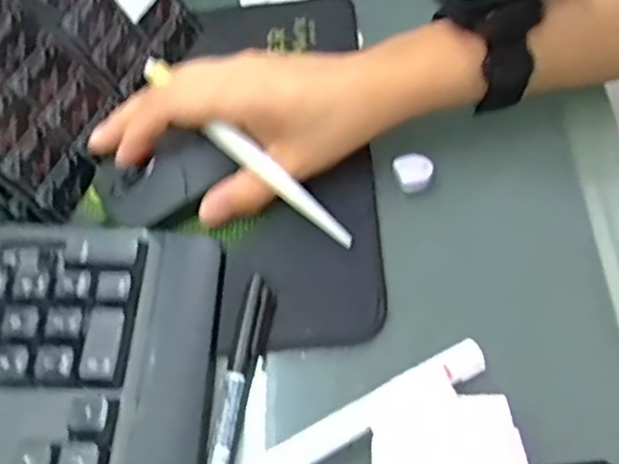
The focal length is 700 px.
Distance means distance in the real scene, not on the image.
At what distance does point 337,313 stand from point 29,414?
0.145m

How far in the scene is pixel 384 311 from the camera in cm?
35.4

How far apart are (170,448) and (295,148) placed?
0.154 meters

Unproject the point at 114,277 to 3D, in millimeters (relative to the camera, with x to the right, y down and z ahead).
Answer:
(-93, 21, 343)

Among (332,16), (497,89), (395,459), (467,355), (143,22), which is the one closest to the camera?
(395,459)

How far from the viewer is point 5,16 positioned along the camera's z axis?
1.202ft

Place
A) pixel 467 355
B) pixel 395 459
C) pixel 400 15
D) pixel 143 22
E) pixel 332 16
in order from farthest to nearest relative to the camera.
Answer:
pixel 400 15
pixel 332 16
pixel 143 22
pixel 467 355
pixel 395 459

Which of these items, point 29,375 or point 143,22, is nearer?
point 29,375

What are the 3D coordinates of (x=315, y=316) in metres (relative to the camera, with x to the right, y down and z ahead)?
(0.003, 0.042, 0.352)

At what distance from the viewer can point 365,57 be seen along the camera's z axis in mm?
370

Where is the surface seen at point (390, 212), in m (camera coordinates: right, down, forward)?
(0.045, -0.011, 0.383)

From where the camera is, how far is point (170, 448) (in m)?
0.318

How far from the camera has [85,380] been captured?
0.317m

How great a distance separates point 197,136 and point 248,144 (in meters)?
0.029

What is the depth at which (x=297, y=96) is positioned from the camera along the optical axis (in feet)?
1.156

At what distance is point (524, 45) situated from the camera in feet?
1.151

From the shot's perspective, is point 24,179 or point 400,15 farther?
point 400,15

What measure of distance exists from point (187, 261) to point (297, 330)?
0.067 metres

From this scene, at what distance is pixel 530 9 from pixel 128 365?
259 mm

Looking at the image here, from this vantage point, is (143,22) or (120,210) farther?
(143,22)

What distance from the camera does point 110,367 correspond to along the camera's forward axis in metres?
0.319

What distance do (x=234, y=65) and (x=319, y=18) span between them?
5.91 inches

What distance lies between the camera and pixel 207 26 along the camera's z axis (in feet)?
1.554
